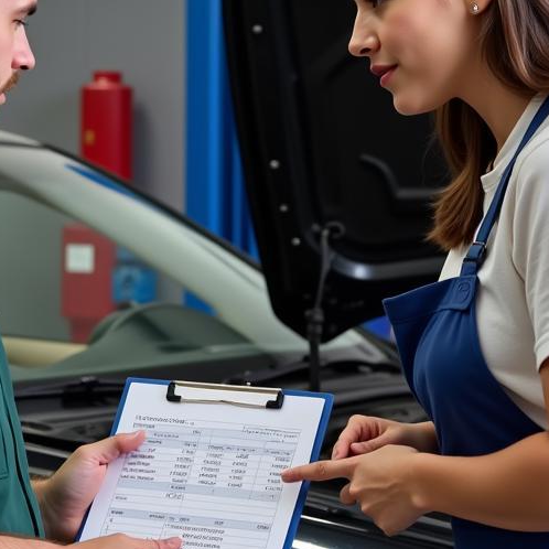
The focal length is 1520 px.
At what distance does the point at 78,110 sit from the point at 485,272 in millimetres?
6541

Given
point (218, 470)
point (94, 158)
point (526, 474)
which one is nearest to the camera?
point (526, 474)

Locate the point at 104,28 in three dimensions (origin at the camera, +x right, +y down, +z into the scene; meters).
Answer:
(-0.87, -1.25, 7.78)

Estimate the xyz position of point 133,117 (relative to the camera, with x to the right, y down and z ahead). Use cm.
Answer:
(-71, -80, 775)

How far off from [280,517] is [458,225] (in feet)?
1.39

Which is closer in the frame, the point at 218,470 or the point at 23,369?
the point at 218,470

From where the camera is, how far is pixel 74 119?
792cm

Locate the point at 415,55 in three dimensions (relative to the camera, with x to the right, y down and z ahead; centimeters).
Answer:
(15, -23, 162)

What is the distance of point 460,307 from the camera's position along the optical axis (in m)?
1.55

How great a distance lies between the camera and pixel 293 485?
5.48 feet

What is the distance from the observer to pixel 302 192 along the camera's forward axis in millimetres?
2928

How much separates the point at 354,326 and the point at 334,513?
85 cm

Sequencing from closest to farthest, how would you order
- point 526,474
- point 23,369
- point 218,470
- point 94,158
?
point 526,474 < point 218,470 < point 23,369 < point 94,158

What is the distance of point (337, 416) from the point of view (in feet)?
9.01

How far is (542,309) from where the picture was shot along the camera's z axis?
1.42 metres

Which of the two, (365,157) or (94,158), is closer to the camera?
(365,157)

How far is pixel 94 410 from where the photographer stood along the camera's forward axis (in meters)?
2.63

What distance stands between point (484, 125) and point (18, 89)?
6472 millimetres

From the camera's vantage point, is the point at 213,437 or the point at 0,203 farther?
the point at 0,203

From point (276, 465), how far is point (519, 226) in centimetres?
41

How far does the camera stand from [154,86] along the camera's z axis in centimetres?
774

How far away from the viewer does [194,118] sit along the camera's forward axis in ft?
16.3

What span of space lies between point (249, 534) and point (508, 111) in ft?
1.73
